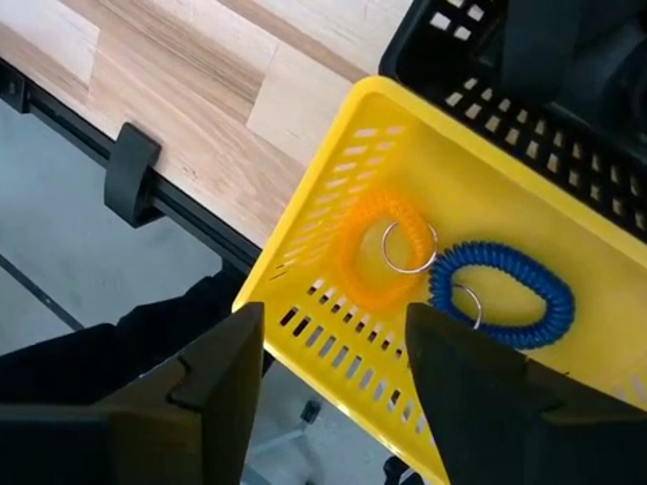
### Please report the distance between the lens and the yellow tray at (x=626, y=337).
17.8 centimetres

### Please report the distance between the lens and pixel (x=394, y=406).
18.4 centimetres

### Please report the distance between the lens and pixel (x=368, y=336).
20.7 centimetres

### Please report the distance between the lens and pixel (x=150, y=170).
24.3 centimetres

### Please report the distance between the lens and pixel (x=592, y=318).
18.1 centimetres

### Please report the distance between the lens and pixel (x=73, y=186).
153.0 centimetres

